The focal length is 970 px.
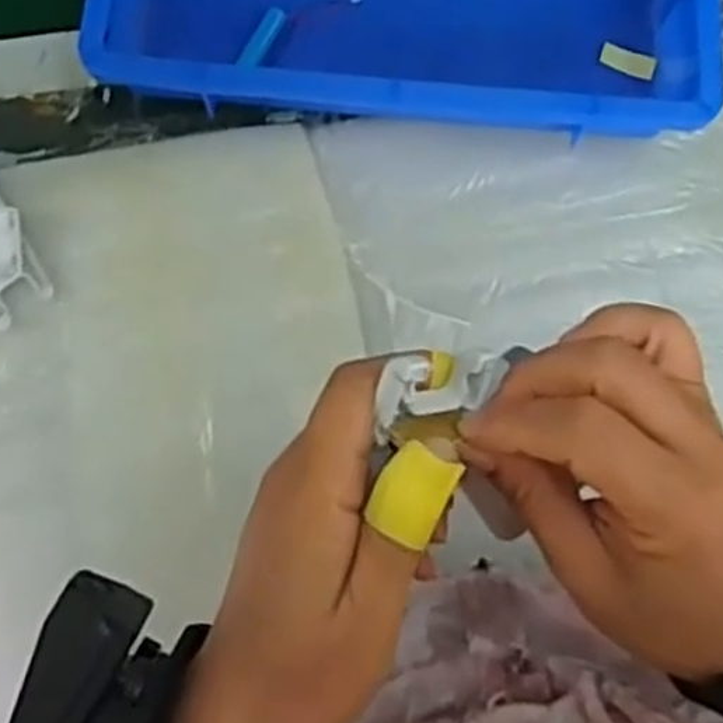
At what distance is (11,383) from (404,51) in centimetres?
31.0

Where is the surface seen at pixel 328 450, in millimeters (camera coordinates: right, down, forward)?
(-11, 25, 316)

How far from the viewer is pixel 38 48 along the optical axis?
0.59 metres

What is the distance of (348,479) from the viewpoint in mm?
314

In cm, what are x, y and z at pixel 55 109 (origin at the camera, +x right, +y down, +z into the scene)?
(-19.4, -15.9, 59.3)

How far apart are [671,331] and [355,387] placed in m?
0.11

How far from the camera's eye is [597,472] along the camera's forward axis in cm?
30.0

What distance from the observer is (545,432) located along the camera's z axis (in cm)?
30.7

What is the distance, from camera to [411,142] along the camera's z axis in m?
0.60

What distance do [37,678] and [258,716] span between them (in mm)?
70

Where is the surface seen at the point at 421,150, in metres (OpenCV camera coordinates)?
(0.037, -0.133, 0.597)

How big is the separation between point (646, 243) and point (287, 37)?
256mm

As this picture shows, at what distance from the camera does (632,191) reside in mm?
592

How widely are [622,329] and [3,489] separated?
1.225 ft

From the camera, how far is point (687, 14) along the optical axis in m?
0.55

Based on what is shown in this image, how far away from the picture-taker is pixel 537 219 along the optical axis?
1.942ft

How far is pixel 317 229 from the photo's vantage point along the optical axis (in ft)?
1.92
